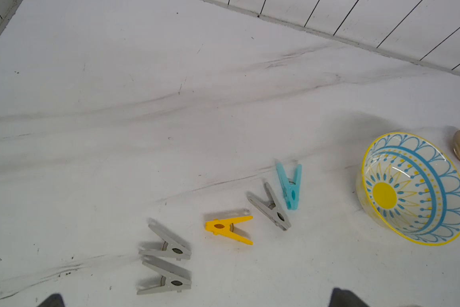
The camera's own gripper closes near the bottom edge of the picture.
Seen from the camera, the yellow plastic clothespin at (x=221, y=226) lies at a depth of 31 centimeters.
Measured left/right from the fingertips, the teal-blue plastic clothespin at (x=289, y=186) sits 12 centimeters right.
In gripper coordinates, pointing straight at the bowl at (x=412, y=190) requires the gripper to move down.
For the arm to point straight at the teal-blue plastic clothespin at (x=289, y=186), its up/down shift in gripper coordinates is 10 centimeters down.
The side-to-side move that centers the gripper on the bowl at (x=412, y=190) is 28 centimeters right.
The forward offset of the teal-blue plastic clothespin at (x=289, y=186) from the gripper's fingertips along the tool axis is 21 centimeters.
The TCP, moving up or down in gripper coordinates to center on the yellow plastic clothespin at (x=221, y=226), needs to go 12 centimeters down.
